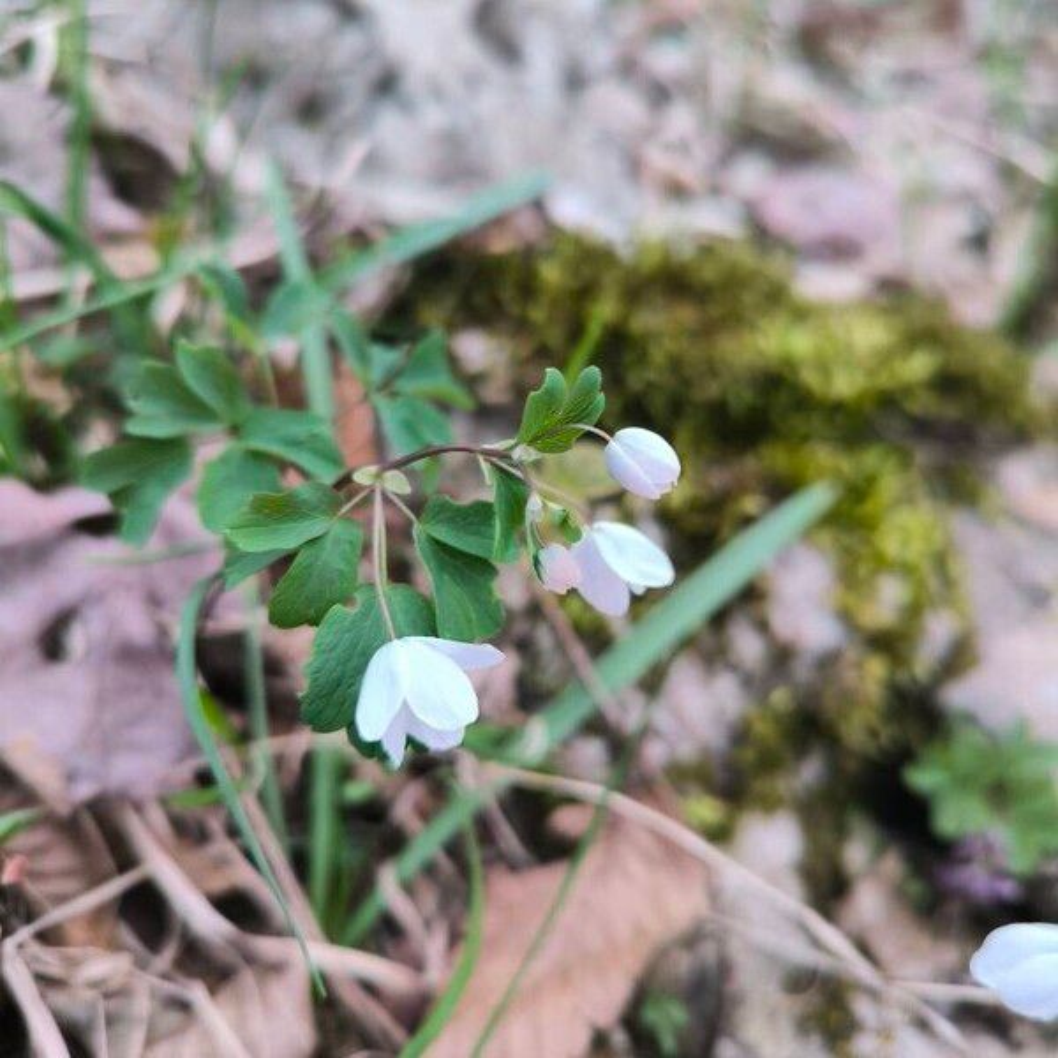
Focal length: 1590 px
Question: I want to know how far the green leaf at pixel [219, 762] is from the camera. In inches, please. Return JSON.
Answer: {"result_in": 8.1}

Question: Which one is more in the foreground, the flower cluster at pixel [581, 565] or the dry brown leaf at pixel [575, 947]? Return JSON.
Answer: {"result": "flower cluster"}

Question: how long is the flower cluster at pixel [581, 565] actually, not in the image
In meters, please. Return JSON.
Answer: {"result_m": 0.049}

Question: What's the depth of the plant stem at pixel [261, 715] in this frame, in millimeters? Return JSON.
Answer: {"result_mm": 237}

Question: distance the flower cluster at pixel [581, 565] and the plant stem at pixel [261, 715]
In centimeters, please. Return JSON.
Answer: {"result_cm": 6.7}

